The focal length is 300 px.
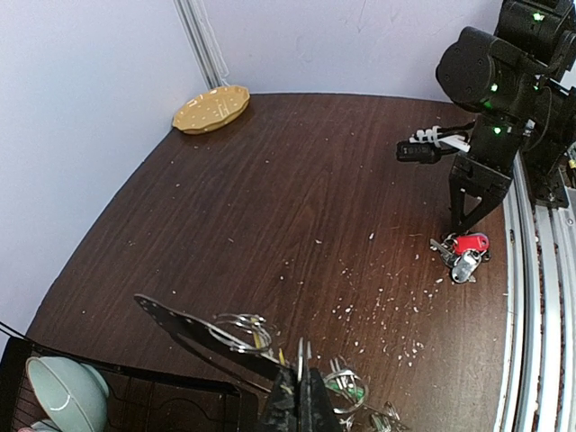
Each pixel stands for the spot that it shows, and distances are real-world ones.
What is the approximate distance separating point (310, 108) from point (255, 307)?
0.432m

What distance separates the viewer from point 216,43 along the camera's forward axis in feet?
2.217

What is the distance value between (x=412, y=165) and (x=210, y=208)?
32.7 cm

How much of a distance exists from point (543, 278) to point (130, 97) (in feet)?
2.608

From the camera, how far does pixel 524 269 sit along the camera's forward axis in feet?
0.986

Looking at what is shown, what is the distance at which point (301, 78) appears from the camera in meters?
0.688

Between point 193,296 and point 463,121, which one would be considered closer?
point 193,296

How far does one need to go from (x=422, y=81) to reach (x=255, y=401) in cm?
65.8

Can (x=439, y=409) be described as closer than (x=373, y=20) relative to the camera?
Yes

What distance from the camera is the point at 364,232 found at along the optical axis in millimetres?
383

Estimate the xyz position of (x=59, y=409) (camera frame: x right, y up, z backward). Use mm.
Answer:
(-219, -170, -184)

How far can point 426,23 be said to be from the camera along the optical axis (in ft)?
1.544

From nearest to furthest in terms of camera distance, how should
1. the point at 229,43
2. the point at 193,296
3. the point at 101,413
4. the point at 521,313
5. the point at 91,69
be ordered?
the point at 101,413
the point at 521,313
the point at 193,296
the point at 91,69
the point at 229,43

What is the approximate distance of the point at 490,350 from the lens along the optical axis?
0.256 meters

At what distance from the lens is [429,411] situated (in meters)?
0.236

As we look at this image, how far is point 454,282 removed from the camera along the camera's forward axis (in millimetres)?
315

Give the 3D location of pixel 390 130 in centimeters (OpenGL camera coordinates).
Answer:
(16.7, 16.8, -50.6)
